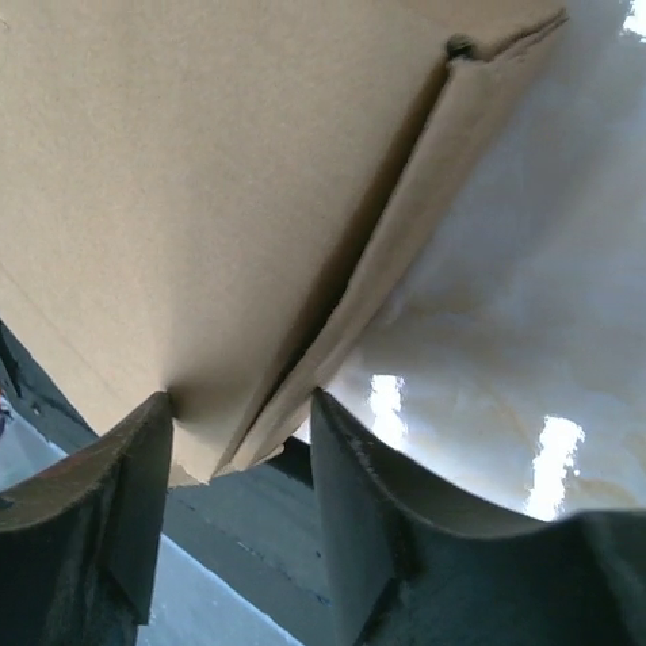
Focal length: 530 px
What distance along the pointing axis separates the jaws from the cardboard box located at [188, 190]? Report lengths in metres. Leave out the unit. 0.018
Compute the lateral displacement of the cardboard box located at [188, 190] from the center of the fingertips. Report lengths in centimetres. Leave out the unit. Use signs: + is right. -1.1
